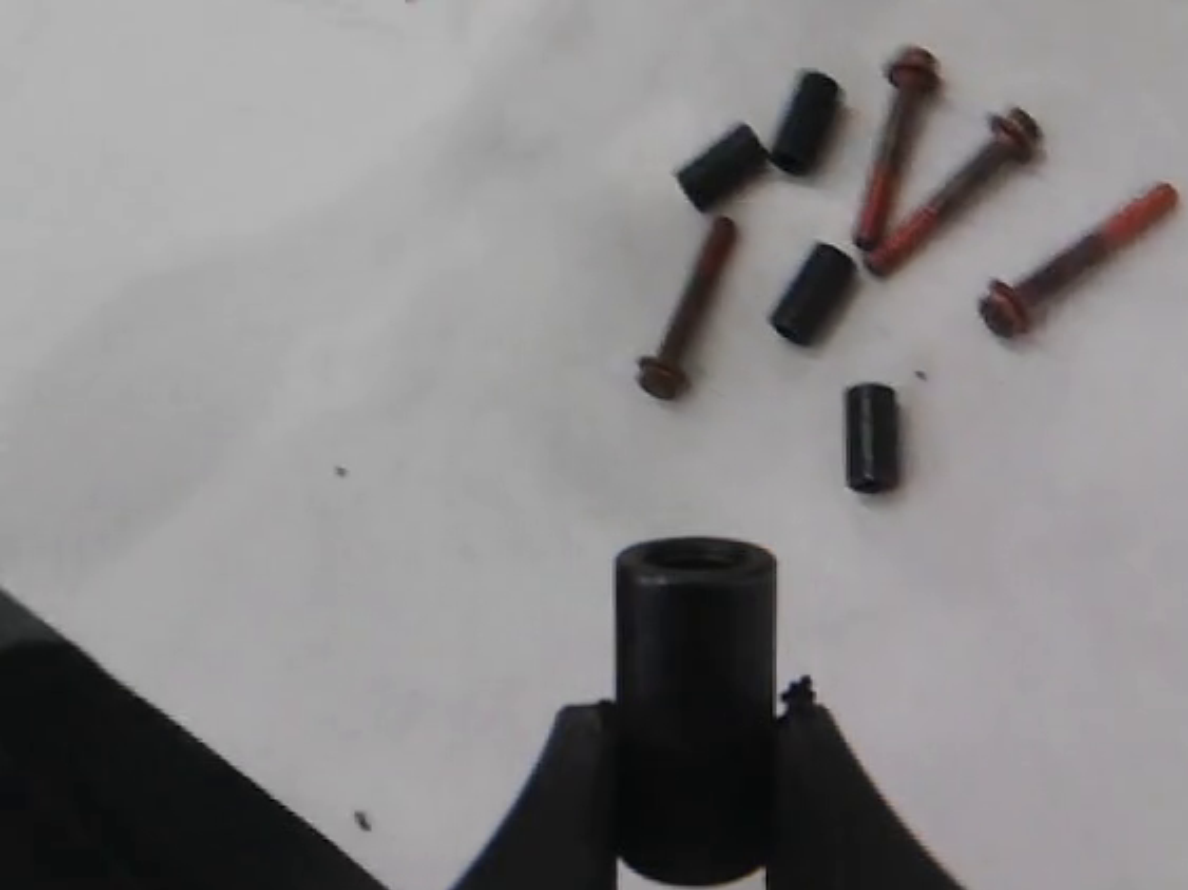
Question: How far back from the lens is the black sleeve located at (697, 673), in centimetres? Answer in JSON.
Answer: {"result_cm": 11}

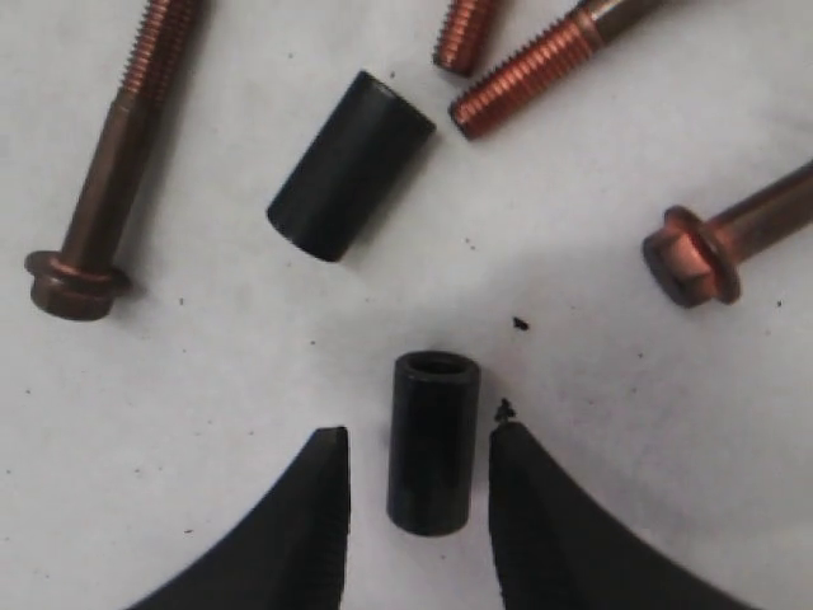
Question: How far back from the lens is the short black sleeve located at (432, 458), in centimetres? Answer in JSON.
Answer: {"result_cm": 13}

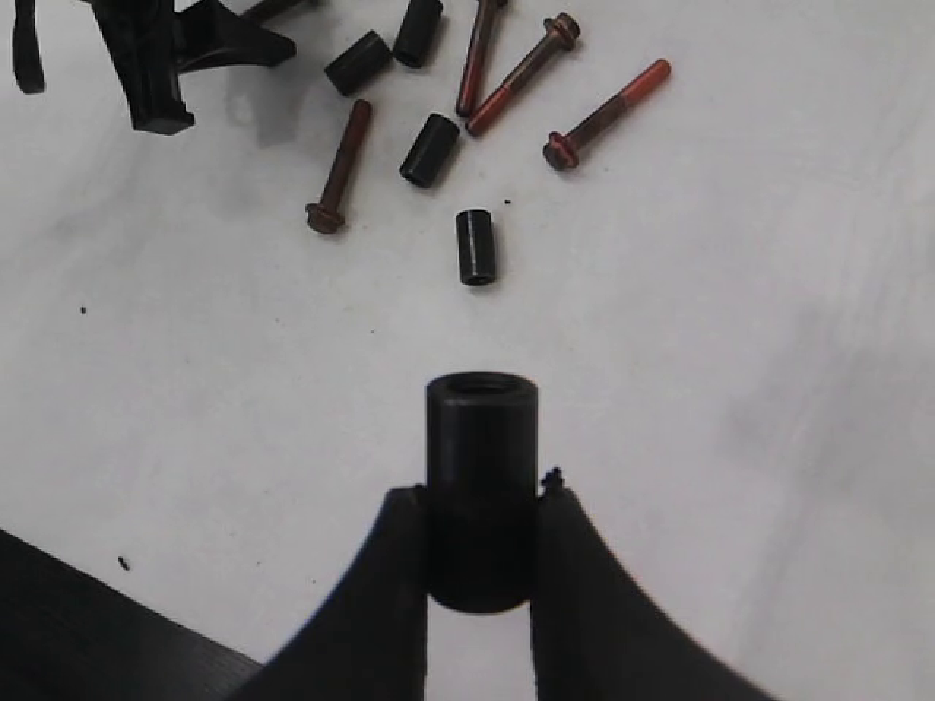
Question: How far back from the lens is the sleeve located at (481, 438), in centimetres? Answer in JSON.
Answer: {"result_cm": 11}

